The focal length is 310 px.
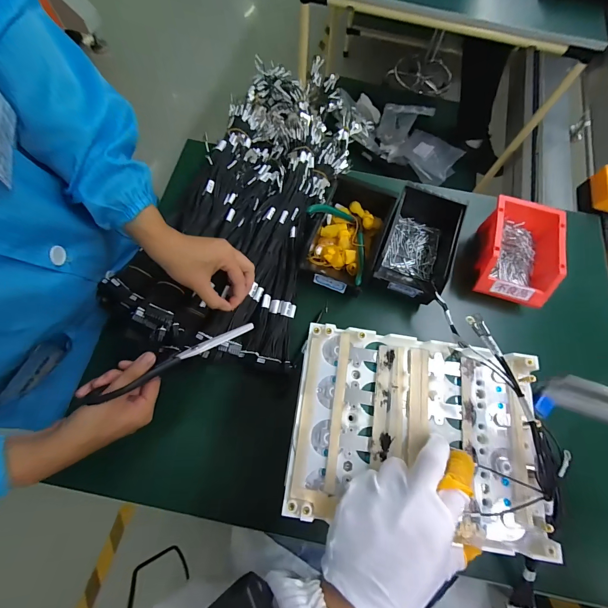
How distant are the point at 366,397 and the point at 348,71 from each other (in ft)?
8.46

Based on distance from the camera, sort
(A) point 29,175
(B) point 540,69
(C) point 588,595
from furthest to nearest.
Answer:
(B) point 540,69
(C) point 588,595
(A) point 29,175

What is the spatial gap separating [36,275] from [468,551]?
1.538ft

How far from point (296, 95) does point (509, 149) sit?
3.575 feet

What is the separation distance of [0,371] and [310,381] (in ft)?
1.10

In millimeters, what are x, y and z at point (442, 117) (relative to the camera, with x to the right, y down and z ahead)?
(696, -937, 1574)

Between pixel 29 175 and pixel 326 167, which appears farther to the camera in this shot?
pixel 326 167

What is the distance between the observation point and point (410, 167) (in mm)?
1404

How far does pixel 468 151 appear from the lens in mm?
1496

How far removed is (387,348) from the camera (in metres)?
0.33

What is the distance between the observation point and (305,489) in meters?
0.28

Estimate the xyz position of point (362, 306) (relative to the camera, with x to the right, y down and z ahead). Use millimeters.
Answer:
(96, 4, 512)

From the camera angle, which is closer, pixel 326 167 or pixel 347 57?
pixel 326 167

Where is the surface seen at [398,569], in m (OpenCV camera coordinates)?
(0.066, 0.186, 0.220)

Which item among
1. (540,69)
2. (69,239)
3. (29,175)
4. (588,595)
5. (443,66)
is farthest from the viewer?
(443,66)

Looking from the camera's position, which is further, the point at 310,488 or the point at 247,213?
the point at 247,213

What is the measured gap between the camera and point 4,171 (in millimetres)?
236

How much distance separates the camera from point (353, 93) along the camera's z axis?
5.005 ft

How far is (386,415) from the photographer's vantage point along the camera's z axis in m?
0.30

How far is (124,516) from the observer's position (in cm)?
107.8

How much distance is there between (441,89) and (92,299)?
8.002ft

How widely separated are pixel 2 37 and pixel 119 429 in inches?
14.49

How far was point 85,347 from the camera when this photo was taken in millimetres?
440
